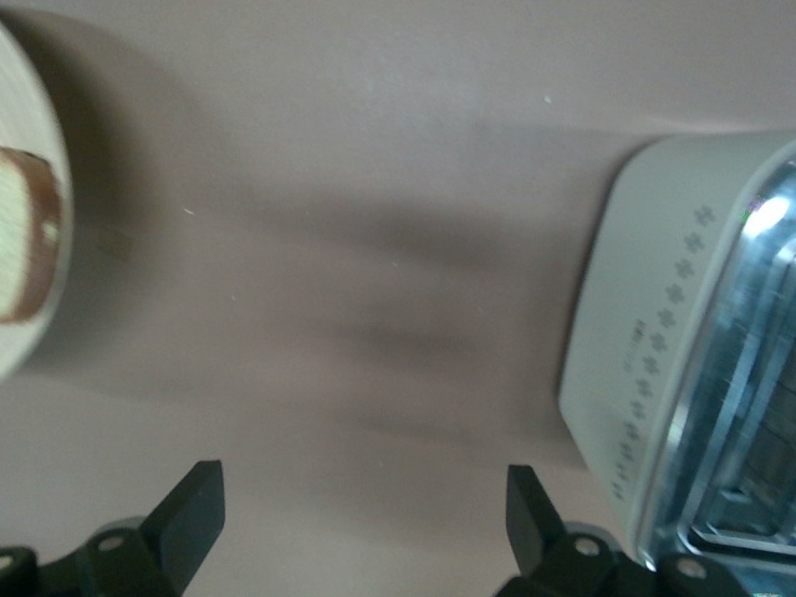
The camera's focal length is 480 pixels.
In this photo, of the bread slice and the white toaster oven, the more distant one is the bread slice.
